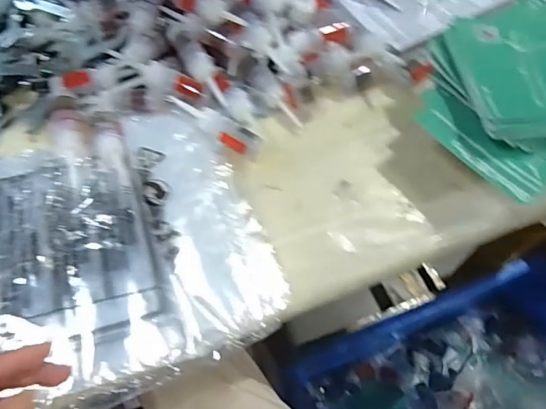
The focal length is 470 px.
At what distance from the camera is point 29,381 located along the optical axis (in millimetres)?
305

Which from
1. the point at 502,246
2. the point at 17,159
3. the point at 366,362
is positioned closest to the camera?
the point at 17,159

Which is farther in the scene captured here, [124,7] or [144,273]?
[124,7]

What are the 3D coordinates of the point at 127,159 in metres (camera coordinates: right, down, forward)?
(-0.147, -0.045, 0.463)

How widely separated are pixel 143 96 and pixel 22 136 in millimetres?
144

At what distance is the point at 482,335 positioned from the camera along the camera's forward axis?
0.88 m

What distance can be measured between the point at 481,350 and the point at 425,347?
89 mm

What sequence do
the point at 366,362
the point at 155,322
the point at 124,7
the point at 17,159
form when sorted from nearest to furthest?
the point at 155,322 < the point at 17,159 < the point at 124,7 < the point at 366,362

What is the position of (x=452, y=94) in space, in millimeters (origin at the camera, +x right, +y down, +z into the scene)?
(169, -106, 466)

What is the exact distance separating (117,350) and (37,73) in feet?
1.07

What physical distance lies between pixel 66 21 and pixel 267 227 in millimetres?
350

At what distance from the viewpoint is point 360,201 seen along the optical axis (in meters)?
0.48

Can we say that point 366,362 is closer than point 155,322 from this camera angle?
No

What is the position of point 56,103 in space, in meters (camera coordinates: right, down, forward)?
(-0.237, -0.110, 0.494)

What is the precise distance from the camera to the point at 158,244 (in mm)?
431

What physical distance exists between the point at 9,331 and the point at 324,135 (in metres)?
0.35

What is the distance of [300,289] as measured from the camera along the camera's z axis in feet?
1.45

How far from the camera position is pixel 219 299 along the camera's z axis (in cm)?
41.0

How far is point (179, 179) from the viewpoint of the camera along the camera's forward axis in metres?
0.46

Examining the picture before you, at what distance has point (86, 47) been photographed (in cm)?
53.4

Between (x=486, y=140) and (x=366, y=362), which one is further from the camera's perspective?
(x=366, y=362)

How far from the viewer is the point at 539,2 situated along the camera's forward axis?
0.53 meters

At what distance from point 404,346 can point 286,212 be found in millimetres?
558
